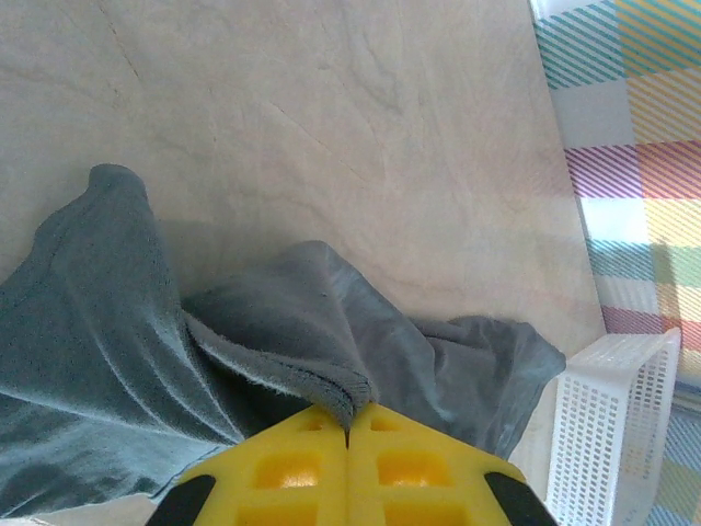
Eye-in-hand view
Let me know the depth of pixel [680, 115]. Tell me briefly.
Pixel [680, 115] lies at roughly 0.462 m from the camera.
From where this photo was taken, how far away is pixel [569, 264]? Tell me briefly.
The camera is separated from pixel [569, 264] by 0.627 m.
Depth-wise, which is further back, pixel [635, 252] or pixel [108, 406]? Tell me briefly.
Ranking pixel [635, 252] and pixel [108, 406] by depth, the farther comes out as pixel [635, 252].
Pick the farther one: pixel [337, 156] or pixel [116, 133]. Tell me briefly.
When pixel [337, 156] and pixel [116, 133] are compared by camera distance, the farther is pixel [337, 156].
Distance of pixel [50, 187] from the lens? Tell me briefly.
Pixel [50, 187] is at a depth of 0.207 m.
